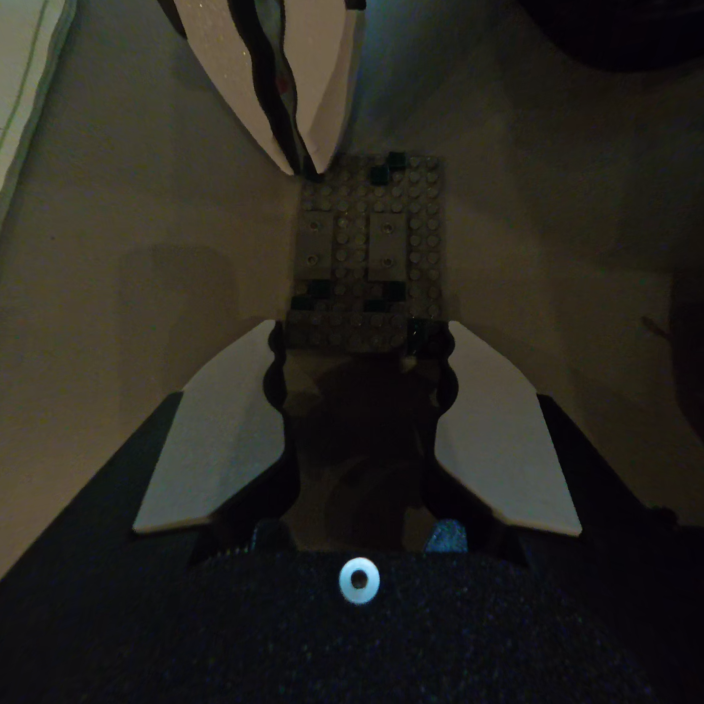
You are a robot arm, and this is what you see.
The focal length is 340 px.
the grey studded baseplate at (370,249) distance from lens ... 0.15 metres.
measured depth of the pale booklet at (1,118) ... 0.18 metres.
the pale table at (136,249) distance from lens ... 0.16 metres.
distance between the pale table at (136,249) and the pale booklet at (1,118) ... 0.11 metres.
